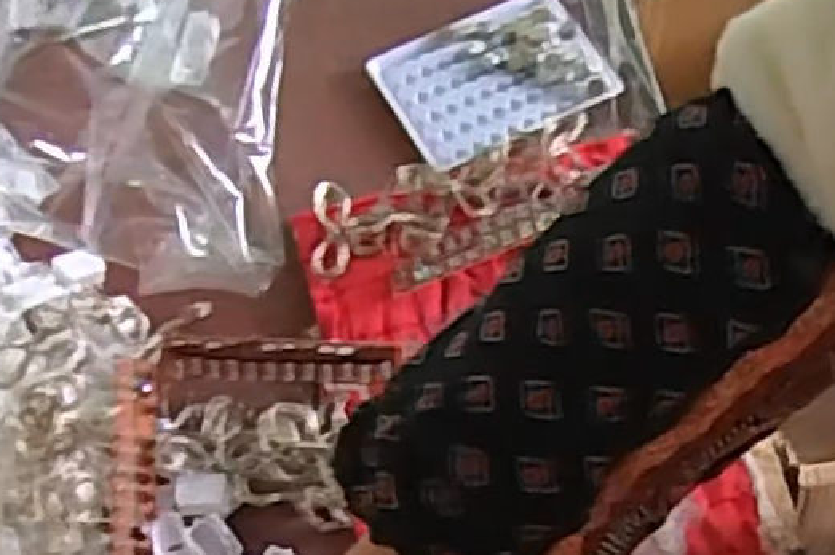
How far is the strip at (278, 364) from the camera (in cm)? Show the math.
Opposite edges: (157, 359), (401, 362)
True span ~ 12.7 cm
Apparent span = sqrt((401 - 157)**2 + (362 - 359)**2) = 244 px
Focal length ~ 1110 px
Depth = focal length * true span / apparent span = 1110 * 12.7 / 244 = 57.8 cm
